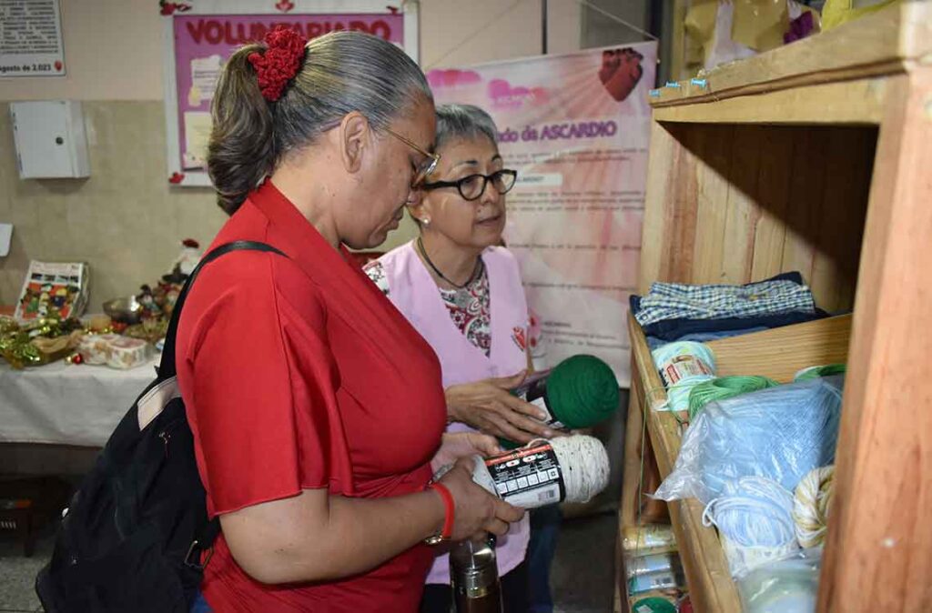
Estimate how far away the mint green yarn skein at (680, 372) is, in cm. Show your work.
Edge pixels: (682, 340), (682, 412)
True size ≈ 10.3 cm
Size in pixels = 412 - 340 = 72 px
Focal length ≈ 680 px
Distance from the camera = focal length * true size / size in pixels = 680 * 10.3 / 72 = 97.3 cm
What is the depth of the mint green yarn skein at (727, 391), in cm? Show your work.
Edge pixels: (688, 418), (777, 382)
True size ≈ 11.6 cm
Size in pixels = sqrt((777 - 688)^2 + (418 - 382)^2) = 96 px
Distance from the camera = focal length * true size / size in pixels = 680 * 11.6 / 96 = 82.2 cm
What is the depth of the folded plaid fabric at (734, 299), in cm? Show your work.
Edge pixels: (634, 306), (810, 291)
True size ≈ 32.3 cm
Size in pixels = sqrt((810 - 634)^2 + (306 - 291)^2) = 177 px
Distance from the camera = focal length * true size / size in pixels = 680 * 32.3 / 177 = 124.1 cm
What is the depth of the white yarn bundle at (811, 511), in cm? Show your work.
Edge pixels: (816, 469), (807, 548)
True size ≈ 6.5 cm
Size in pixels = sqrt((816 - 807)^2 + (548 - 469)^2) = 80 px
Distance from the camera = focal length * true size / size in pixels = 680 * 6.5 / 80 = 55.2 cm
